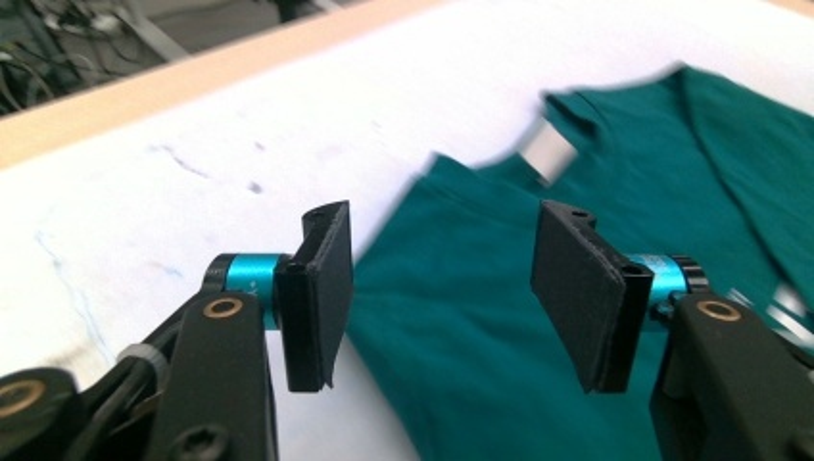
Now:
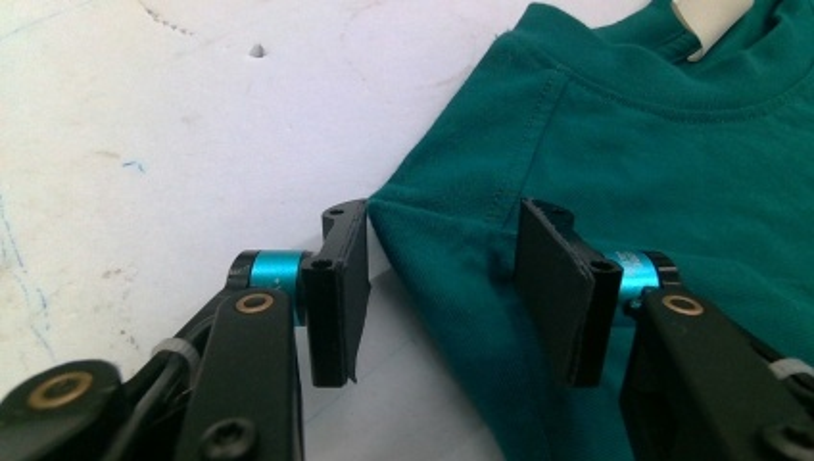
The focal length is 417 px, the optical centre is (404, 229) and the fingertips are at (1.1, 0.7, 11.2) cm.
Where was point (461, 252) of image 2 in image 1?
[391, 321]
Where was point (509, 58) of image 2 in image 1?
[422, 193]
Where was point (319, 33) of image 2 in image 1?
[298, 175]
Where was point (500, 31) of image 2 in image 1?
[418, 177]
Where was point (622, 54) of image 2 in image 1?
[493, 186]
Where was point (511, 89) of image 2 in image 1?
[423, 213]
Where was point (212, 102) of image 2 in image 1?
[225, 226]
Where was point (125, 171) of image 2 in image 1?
[167, 276]
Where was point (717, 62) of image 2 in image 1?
[558, 190]
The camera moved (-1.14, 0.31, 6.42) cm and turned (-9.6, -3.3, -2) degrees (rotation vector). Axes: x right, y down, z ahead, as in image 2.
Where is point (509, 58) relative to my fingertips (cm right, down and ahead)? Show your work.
Same point in image 1: (422, 193)
Lens distortion: small
With the camera's turn undone = (422, 193) rotated by (9.6, 3.3, 2) degrees = (450, 122)
Parallax in y = 122 − 58 = 64 px
Pixels from centre = 122 − 229 = -107 px
Depth = (focal length × move down − pixels from centre × move ahead) / parallax = (417 × 0.31 − (-107) × 6.42) / 64 = (129.27 − (-686.94)) / 64 = 816.21 / 64 = 12.8 cm
Right of the camera = (x − centre x) × depth / focal length = (509 − 404) × 12.8 / 417 = 3.2 cm
Down from the camera = (y − centre y) × depth / focal length = (58 − 229) × 12.8 / 417 = -5.2 cm
Offset = (right, down, depth) − fingertips = (3.2, -5.2, 12.8) − (1.1, 0.7, 11.2) = (2.1, -5.9, 1.6) cm
Between the fingers? no
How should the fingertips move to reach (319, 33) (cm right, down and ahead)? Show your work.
Same point in image 1: (298, 175)
Lens distortion: small
With the camera's turn undone = (298, 175) rotated by (9.6, 3.3, 2) degrees = (323, 99)
Parallax in y = 99 − 33 = 66 px
Pixels from centre = 99 − 229 = -130 px
Depth = (focal length × move down − pixels from centre × move ahead) / parallax = (417 × 0.31 − (-130) × 6.42) / 66 = (129.27 − (-834.6)) / 66 = 963.87 / 66 = 14.6 cm
Right of the camera = (x − centre x) × depth / focal length = (319 − 404) × 14.6 / 417 = -3.0 cm
Down from the camera = (y − centre y) × depth / focal length = (33 − 229) × 14.6 / 417 = -6.9 cm
Offset = (right, down, depth) − fingertips = (-3.0, -6.9, 14.6) − (1.1, 0.7, 11.2) = (-4.1, -7.6, 3.4) cm
Between the fingers? no
